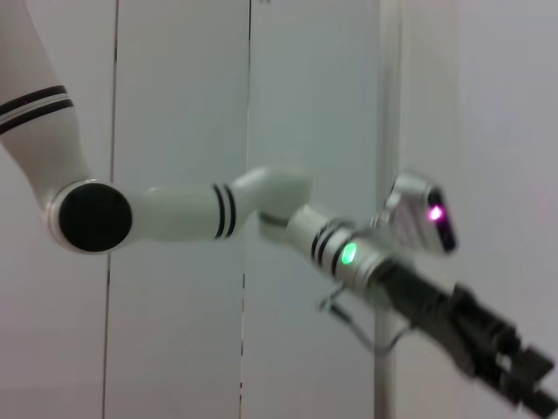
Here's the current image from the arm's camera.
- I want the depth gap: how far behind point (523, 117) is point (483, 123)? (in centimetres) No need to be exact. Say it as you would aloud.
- Fourteen centimetres.
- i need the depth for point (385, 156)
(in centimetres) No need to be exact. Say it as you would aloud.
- One hundred sixty-one centimetres.
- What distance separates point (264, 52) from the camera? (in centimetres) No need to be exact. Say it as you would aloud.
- One hundred sixty-eight centimetres.
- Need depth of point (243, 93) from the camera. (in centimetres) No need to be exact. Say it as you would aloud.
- One hundred sixty-eight centimetres.
